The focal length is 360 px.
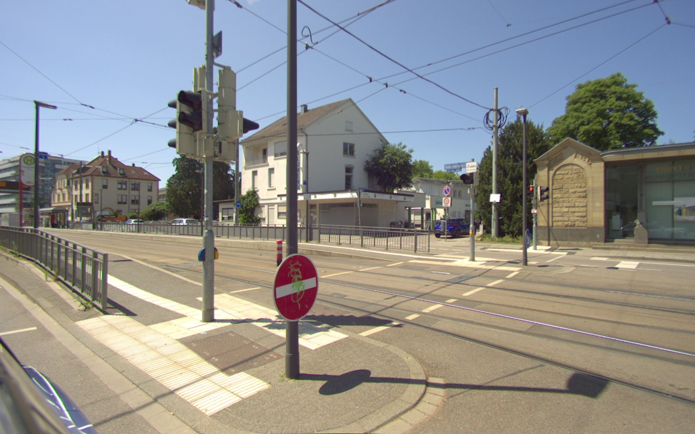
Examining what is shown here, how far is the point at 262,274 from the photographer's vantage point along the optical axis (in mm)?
9856

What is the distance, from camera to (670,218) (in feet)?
53.3

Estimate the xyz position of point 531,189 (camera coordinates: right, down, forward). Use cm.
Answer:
(923, -123, 1755)

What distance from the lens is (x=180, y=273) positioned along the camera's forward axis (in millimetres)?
10110

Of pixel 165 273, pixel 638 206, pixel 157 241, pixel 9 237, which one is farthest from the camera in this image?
pixel 157 241

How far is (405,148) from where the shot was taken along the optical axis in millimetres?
39867

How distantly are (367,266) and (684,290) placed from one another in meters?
7.50

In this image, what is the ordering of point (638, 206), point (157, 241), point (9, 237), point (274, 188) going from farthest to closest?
point (274, 188), point (157, 241), point (638, 206), point (9, 237)

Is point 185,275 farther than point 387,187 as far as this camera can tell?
No

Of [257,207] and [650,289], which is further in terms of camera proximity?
[257,207]

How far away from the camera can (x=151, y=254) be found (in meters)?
16.0

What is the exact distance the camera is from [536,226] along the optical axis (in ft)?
67.2

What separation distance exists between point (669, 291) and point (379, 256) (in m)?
8.19

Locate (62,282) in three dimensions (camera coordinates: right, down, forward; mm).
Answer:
(-5970, 1384, 7703)

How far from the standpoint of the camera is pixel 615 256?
1483 cm

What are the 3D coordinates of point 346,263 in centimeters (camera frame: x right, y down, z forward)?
(15, 159, 1253)

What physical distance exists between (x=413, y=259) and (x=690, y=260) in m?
10.3

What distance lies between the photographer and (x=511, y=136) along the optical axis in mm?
21317

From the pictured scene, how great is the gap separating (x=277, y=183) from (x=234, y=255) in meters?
23.5

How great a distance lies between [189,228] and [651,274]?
1055 inches

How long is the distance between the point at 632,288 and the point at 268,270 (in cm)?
897

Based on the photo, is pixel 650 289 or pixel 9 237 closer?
pixel 650 289

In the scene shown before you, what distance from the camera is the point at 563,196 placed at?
1838cm
